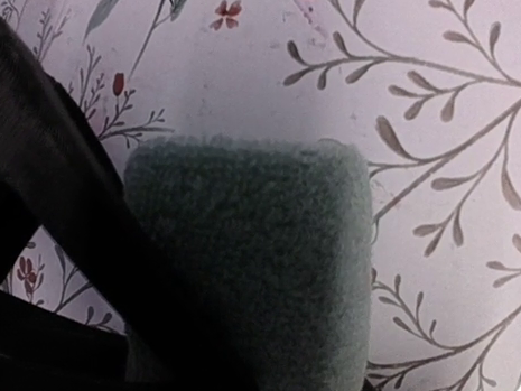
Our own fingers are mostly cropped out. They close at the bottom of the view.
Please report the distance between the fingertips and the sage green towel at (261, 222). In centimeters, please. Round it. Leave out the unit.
6

